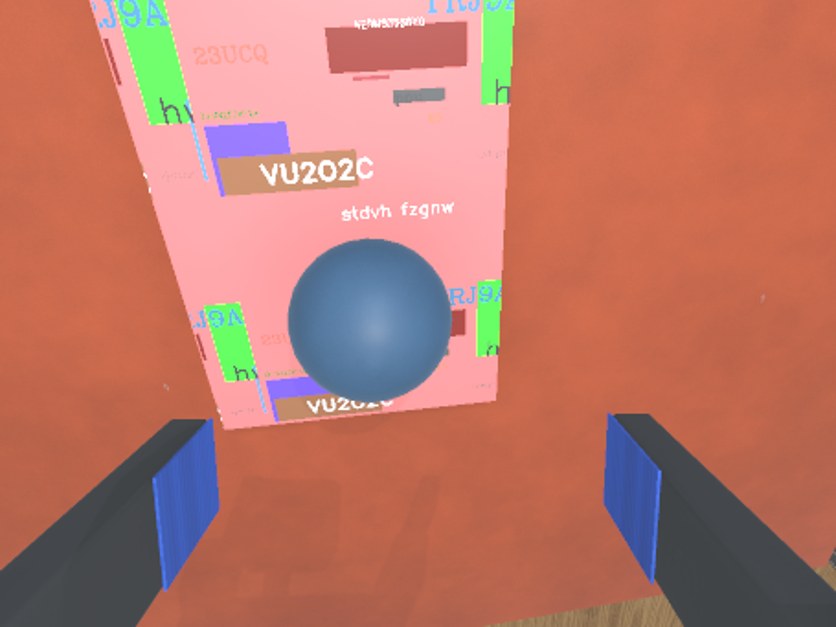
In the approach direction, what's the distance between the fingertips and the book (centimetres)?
11 centimetres.
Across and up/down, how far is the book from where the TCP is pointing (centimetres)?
Left by 4 centimetres, up by 8 centimetres.
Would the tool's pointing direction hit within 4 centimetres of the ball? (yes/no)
Yes.
